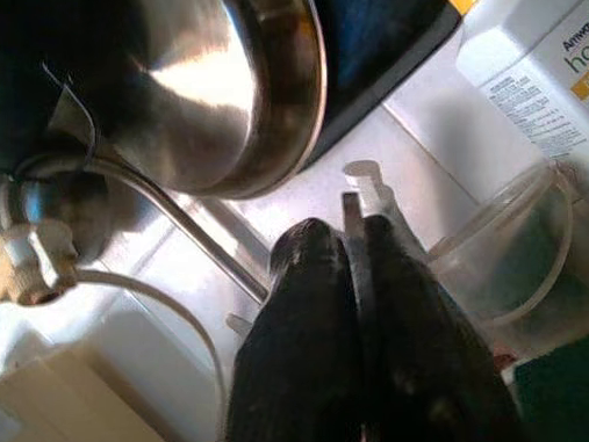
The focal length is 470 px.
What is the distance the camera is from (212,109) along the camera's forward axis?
36.1 cm

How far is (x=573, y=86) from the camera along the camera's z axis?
25.5cm

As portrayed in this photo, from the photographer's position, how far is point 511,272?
0.29 m

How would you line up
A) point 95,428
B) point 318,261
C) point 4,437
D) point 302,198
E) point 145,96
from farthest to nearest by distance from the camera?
1. point 95,428
2. point 4,437
3. point 302,198
4. point 145,96
5. point 318,261

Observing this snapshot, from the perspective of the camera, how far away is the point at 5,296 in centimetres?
32.6

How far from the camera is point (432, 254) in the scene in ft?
1.24

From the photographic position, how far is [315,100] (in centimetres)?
35.3

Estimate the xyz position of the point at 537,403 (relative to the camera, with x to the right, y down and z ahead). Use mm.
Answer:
(129, 97, 247)

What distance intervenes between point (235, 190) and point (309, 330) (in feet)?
1.21

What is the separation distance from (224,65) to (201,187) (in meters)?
0.12

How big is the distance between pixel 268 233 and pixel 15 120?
24.1 cm

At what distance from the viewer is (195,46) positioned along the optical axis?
33.2 centimetres

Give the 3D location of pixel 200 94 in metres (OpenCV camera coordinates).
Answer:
(-0.072, -0.096, 0.357)

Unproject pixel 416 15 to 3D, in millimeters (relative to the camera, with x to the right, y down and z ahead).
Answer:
(86, -146, 327)

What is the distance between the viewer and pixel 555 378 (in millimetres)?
249

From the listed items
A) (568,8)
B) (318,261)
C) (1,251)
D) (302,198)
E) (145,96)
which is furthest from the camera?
(302,198)

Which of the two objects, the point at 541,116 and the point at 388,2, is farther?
the point at 388,2

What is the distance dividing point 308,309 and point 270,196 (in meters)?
0.40

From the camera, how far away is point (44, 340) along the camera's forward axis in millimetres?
686

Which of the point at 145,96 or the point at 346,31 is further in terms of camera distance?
the point at 145,96

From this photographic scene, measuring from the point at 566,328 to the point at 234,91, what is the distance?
0.883 feet

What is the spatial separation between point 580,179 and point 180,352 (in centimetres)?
47.6

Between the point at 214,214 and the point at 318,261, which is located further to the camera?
the point at 214,214
